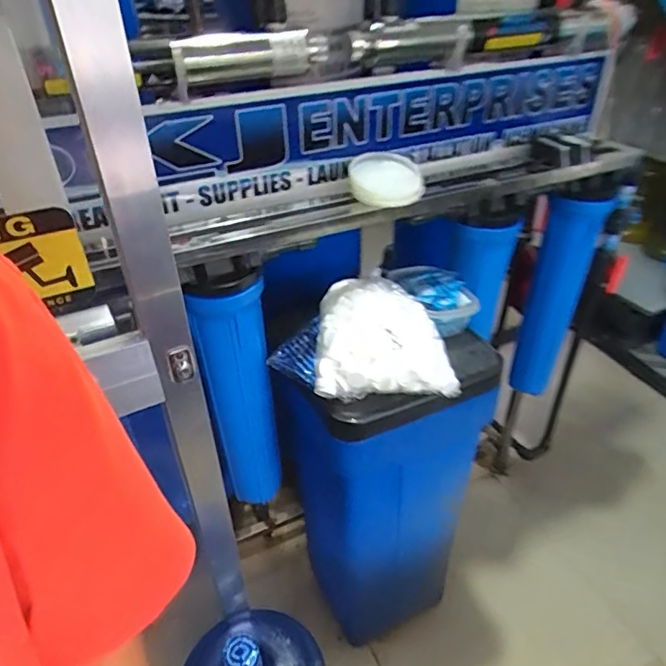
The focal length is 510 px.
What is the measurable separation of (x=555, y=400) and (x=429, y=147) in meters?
1.02

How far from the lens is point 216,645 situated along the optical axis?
872 mm

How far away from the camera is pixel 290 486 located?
152.0 cm

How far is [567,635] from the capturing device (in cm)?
123.9

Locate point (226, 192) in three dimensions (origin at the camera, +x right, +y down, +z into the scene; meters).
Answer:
(-0.162, -0.215, 0.786)

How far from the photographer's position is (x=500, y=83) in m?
0.85

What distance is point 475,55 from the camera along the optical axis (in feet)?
2.67

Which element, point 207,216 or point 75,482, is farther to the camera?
point 207,216

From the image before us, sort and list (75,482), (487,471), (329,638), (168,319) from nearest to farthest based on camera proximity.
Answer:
(75,482) < (168,319) < (329,638) < (487,471)

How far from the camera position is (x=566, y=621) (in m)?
1.27

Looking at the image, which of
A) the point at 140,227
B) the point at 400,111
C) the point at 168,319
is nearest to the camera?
the point at 140,227

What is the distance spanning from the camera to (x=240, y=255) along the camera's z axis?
733 mm

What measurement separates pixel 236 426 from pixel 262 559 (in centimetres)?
70.5

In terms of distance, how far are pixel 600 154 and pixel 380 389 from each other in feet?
1.94

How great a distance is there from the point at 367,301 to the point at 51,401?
609 millimetres

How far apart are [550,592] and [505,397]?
1.737ft

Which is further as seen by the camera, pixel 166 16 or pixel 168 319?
pixel 166 16

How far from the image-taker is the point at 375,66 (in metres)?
0.83

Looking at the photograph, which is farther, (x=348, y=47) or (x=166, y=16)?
(x=166, y=16)

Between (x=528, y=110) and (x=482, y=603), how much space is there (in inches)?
45.51

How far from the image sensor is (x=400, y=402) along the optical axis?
0.79 meters

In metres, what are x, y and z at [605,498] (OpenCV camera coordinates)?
(0.796, 0.485, 1.504)

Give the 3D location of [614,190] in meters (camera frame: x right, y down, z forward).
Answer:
(0.515, -0.261, 0.941)
